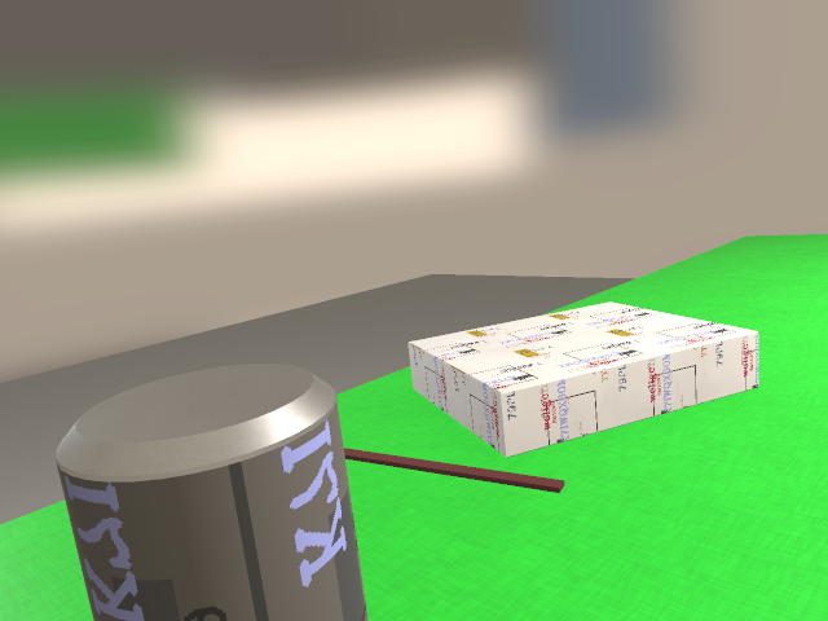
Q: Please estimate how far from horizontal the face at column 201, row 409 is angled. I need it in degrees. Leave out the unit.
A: 0
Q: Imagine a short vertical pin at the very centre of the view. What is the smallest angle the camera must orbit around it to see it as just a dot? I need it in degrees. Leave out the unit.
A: 79
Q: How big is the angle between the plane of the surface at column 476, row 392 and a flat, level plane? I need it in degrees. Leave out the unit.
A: 90
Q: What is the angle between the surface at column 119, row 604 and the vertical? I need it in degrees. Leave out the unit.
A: 0
